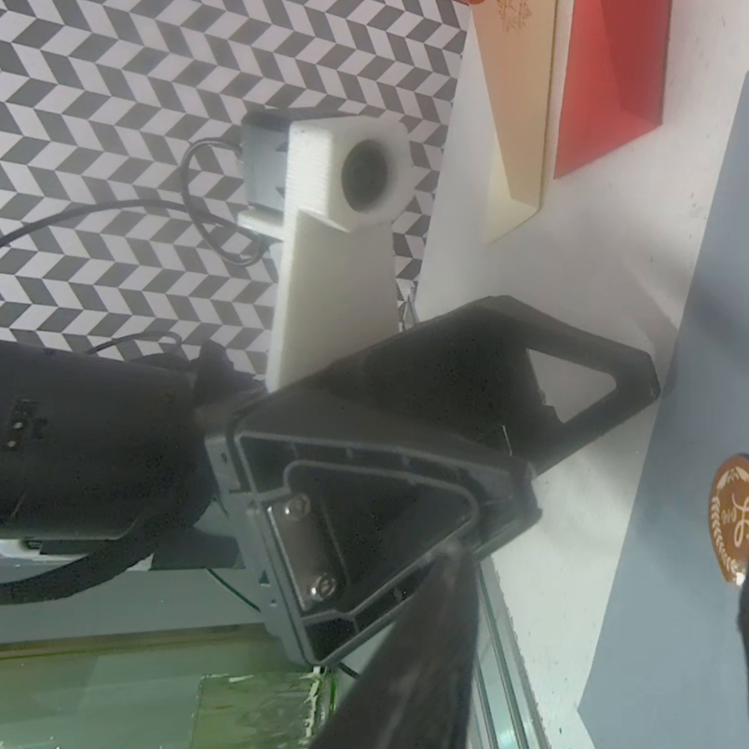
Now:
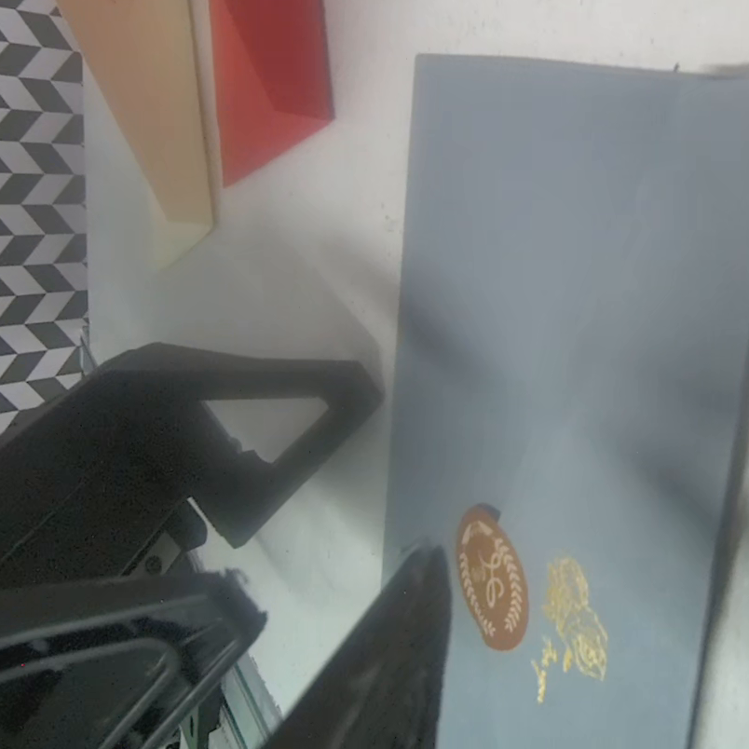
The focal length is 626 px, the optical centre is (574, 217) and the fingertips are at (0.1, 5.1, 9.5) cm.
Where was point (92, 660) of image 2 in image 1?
[431, 487]
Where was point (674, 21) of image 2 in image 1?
out of view
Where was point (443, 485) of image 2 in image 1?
[705, 446]
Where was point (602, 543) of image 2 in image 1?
out of view
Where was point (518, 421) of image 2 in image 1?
out of view
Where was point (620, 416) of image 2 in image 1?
out of view
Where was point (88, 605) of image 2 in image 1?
[438, 446]
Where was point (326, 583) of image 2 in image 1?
[578, 529]
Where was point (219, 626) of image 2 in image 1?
[509, 502]
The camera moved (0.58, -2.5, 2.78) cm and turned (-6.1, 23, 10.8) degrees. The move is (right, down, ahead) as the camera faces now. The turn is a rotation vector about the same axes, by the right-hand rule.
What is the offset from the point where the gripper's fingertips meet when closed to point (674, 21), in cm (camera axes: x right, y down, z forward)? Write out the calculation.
Same point in image 1: out of view, so can't triangulate
Depth by eye ≈ 10.7 cm
Right of the camera ≈ 1.7 cm
Down from the camera ≈ -3.1 cm
From the fingertips = (right, down, depth) - fingertips = (1.7, -3.1, 10.7) - (0.1, 5.1, 9.5) = (1.6, -8.2, 1.2) cm
Is that point where the fingertips would close? no
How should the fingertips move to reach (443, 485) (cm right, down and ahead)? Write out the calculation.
Same point in image 1: (705, 446)
Lens distortion: small
With the camera's turn undone = (705, 446) rotated by (6.1, -23, -10.8) degrees = (484, 366)
Disparity in y = 366 - 485 = -119 px
Pixels from centre = 366 - 217 = 149 px
Depth = (focal length · move down - pixels from centre · move ahead) / disparity = (626 · (-2.5) - 149 · 2.78) / (-119) = (-1565 - 414.22) / (-119) = -1979.22 / (-119) = 16.6 cm
Right of the camera ≈ -3.5 cm
Down from the camera ≈ 6.7 cm
From the fingertips = (right, down, depth) - fingertips = (-3.5, 6.7, 16.6) - (0.1, 5.1, 9.5) = (-3.6, 1.6, 7.1) cm
Is that point where the fingertips would close? no
